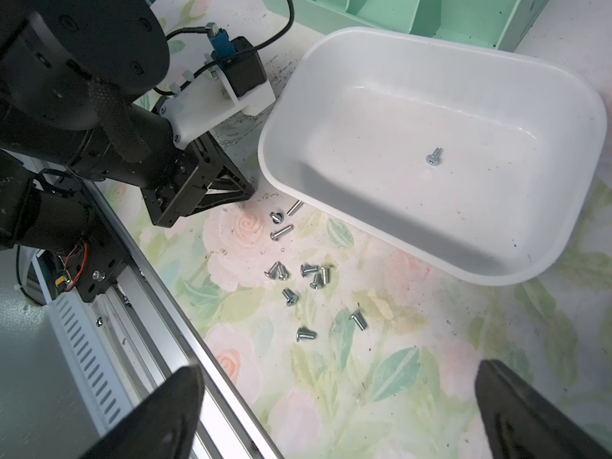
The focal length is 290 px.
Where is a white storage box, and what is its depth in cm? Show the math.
Location: (452, 49)
Edge pixels: (295, 68), (581, 208)
Span in pixels = √((581 - 295)² + (208 - 68)²) = 318 px
True span ≈ 24.8 cm
Depth = focal length × true span / span in pixels = 290 × 24.8 / 318 = 22.6 cm
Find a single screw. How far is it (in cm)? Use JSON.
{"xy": [434, 157], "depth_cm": 28.1}
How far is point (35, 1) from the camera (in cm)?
12.2
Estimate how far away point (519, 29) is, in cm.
27.2
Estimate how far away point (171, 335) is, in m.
0.316
